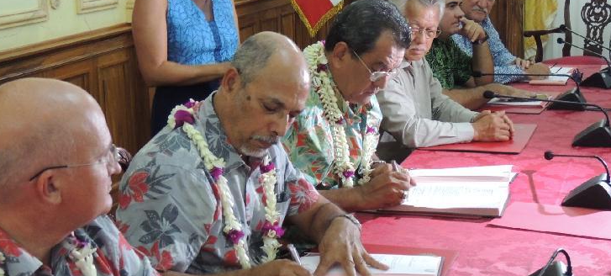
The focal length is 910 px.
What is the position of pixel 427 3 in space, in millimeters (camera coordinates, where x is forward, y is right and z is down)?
(2978, 399, -439)

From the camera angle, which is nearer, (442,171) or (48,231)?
(48,231)

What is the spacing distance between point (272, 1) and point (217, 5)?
1.74 meters

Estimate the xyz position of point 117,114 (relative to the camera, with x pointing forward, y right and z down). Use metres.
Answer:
(3.87, -0.80, -0.10)

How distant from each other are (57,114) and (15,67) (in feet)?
6.91

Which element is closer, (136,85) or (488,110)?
(488,110)

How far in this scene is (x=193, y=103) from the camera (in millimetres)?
1864

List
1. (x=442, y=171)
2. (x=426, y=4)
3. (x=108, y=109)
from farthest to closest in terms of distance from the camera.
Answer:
1. (x=108, y=109)
2. (x=426, y=4)
3. (x=442, y=171)

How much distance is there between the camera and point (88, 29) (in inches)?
143

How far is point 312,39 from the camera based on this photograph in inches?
236

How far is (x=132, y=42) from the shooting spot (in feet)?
12.8

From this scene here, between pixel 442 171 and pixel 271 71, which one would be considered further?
pixel 442 171

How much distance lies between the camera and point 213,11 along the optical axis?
350cm

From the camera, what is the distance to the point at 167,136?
178cm

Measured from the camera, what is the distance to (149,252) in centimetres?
166

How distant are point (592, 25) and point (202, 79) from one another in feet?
10.5

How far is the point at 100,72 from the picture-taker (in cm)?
372

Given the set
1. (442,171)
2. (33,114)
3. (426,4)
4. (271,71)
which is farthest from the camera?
(426,4)

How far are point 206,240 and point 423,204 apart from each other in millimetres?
711

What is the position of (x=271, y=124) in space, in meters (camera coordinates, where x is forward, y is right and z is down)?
(1.76, -0.07, -0.03)

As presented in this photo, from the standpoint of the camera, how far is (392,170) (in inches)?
91.2

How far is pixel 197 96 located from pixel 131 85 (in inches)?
26.3

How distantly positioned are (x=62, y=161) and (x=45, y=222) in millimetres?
95
